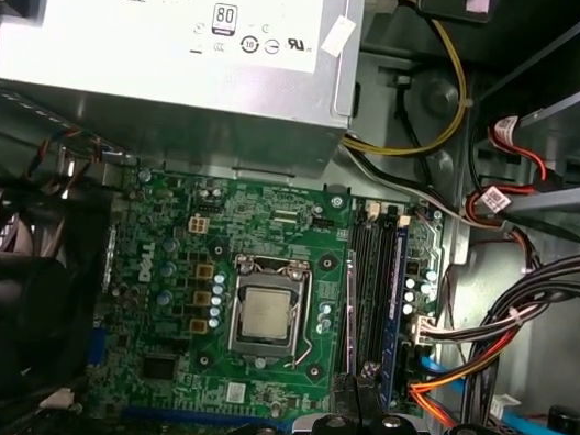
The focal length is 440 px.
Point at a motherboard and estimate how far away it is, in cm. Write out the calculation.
Location: (218, 312)
Edge pixels: (205, 422), (233, 180)
Apparent size = √((233 - 205)² + (422 - 180)²) = 244 px
Physical size ≈ 16.3 cm
Depth = focal length · physical size / apparent size = 440 · 16.3 / 244 = 29.4 cm
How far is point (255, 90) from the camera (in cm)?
16.1
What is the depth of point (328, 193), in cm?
30.5
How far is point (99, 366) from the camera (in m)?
0.29
